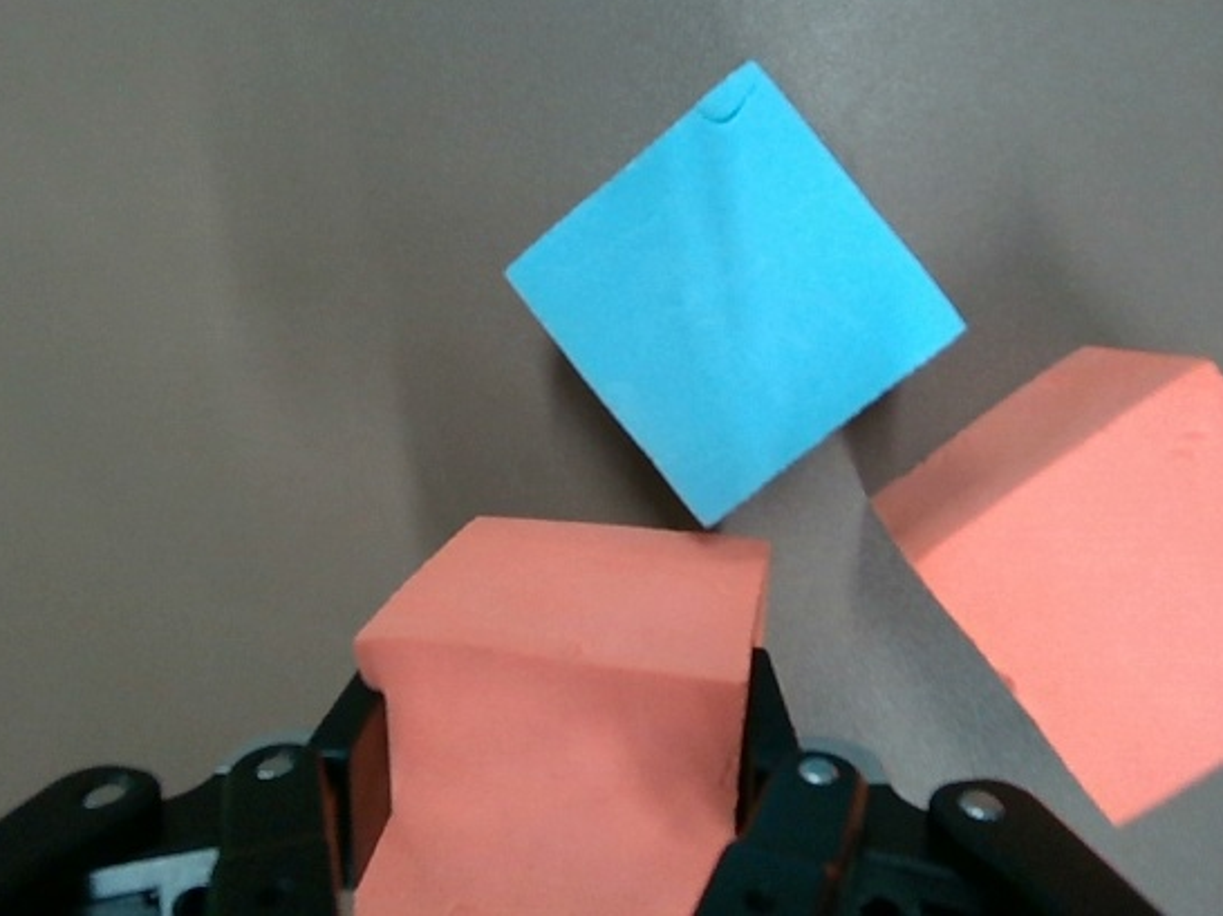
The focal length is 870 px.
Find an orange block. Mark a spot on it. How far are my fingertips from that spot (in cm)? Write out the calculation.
Where the fingertips would meet: pixel (570, 716), depth: about 16.4 cm
Orange block: pixel (565, 704), depth: about 12.6 cm
Forward = object depth - fingertip depth = 12.6 - 16.4 = -3.8 cm
Right of the fingertips: about 0.2 cm
Down from the fingertips: about -1.6 cm
Straight-line distance = sqrt(forward^2 + right^2 + down^2) = sqrt((-3.8)^2 + 0.2^2 + (-1.6)^2) = 4.1 cm
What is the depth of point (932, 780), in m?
0.21
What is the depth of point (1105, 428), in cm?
14.8
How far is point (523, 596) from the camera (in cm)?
14.4
